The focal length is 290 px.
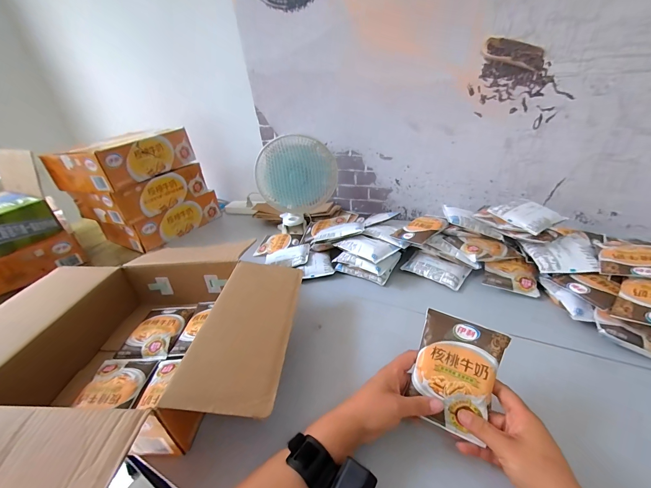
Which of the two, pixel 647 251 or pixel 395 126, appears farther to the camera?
pixel 395 126

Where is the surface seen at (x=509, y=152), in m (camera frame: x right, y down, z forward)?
(0.448, -0.223, 0.717)

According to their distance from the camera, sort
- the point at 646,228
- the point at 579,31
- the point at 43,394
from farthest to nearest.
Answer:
the point at 646,228, the point at 579,31, the point at 43,394

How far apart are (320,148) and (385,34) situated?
30.5cm

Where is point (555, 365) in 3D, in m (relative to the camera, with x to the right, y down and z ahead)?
(0.350, 0.186, 0.449)

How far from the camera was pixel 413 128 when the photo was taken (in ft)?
2.582

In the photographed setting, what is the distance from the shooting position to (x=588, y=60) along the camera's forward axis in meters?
0.579

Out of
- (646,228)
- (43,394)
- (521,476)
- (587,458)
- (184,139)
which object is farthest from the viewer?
(184,139)

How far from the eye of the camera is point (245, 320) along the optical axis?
46.4 centimetres

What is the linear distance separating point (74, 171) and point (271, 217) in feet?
1.756

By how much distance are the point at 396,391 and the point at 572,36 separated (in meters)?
0.737

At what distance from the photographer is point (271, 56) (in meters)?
0.837

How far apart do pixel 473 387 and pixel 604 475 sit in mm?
189

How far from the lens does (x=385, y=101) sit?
0.782 meters

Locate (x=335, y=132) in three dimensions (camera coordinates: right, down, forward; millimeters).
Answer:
(30, -339, 893)

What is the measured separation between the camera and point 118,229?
3.127ft

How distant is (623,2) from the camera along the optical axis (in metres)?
0.522

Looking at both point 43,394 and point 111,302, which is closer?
point 43,394

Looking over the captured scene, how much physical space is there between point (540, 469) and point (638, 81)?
2.345ft

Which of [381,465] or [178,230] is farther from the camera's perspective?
[178,230]

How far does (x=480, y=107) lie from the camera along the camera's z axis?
0.697m

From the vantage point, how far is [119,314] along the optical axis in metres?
0.624

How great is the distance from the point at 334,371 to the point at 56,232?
0.966 m
